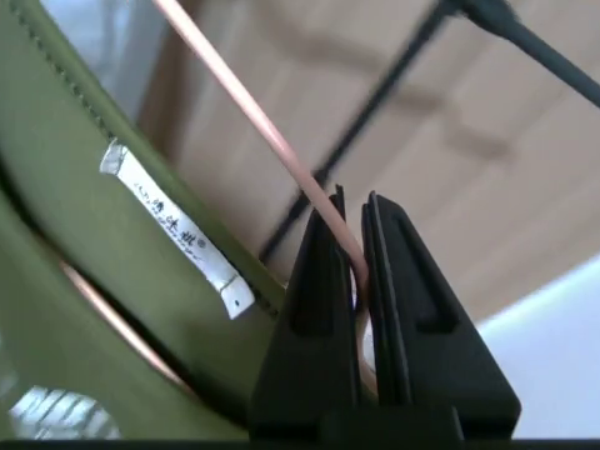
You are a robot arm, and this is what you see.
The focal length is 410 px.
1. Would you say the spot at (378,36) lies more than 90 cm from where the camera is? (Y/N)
N
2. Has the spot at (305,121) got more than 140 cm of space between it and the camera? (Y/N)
N
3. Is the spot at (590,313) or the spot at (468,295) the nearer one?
spot at (590,313)
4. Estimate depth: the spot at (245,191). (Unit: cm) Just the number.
100.1
